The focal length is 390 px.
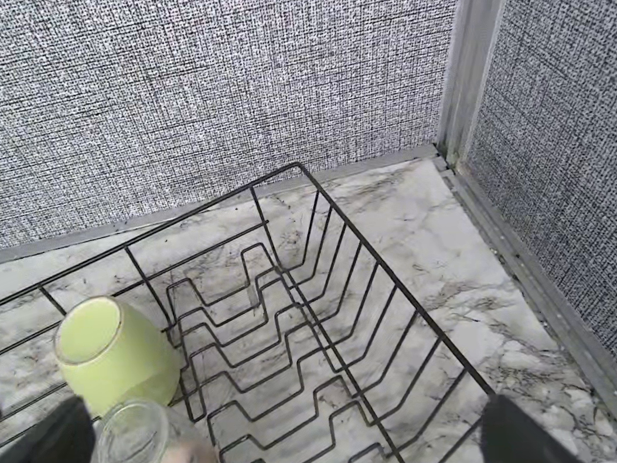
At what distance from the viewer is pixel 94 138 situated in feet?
1.635

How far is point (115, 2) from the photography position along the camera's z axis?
396 millimetres

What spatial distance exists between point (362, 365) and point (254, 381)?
11.2 centimetres

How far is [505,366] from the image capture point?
405 millimetres

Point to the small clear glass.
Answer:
(133,444)

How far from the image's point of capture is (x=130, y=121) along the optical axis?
495 mm

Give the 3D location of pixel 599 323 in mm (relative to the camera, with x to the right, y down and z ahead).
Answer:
(311, 90, 454)

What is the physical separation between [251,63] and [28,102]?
27.6 centimetres

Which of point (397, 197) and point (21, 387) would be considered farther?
point (397, 197)

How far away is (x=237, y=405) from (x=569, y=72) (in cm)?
45.5

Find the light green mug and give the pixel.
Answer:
[113,358]

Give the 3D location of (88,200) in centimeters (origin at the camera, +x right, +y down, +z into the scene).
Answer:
(-32.9, -4.5, 56.3)

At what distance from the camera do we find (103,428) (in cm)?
29.7

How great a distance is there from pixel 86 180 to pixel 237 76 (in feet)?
0.853

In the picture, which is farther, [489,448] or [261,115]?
[261,115]

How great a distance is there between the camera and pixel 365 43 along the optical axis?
1.634 feet

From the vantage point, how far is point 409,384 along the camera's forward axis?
402mm

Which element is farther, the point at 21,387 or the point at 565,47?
the point at 21,387

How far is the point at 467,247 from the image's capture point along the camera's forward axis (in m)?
0.491
